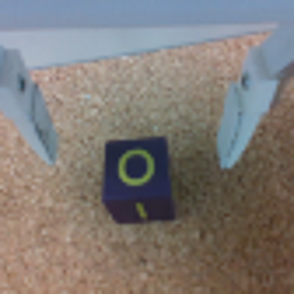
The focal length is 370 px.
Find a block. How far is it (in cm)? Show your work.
Pixel: (138, 183)
Edge pixels: (105, 183), (171, 177)
Size in pixels = sqrt((171 - 105)^2 + (183 - 177)^2) = 66 px
True size: about 3.4 cm
Depth = focal length * true size / size in pixels = 370 * 3.4 / 66 = 19.1 cm
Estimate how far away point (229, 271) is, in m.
0.190
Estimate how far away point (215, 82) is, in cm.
25.7
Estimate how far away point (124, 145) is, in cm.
19.8
